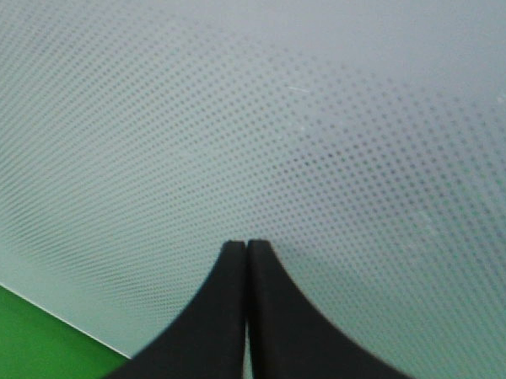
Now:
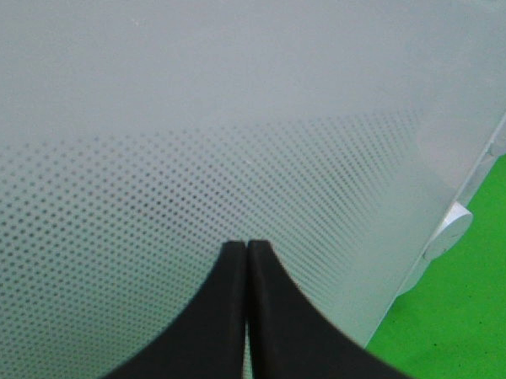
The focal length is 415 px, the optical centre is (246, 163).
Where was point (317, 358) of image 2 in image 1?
on the gripper
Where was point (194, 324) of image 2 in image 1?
on the gripper
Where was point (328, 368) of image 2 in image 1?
on the gripper
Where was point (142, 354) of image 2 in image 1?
on the gripper
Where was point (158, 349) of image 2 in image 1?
on the gripper
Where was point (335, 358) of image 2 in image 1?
on the gripper
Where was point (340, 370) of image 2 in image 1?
on the gripper
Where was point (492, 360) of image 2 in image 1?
out of view
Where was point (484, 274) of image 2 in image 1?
out of view
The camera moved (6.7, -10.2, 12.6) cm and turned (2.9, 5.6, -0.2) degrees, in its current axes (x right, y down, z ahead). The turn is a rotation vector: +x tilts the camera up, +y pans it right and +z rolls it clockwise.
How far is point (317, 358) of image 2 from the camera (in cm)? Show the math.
Same point in image 1: it moves with the camera, so can't triangulate
Depth by eye ~ 6.5 cm
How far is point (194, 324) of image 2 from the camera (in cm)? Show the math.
Same point in image 1: it moves with the camera, so can't triangulate
Depth by eye ~ 7.6 cm
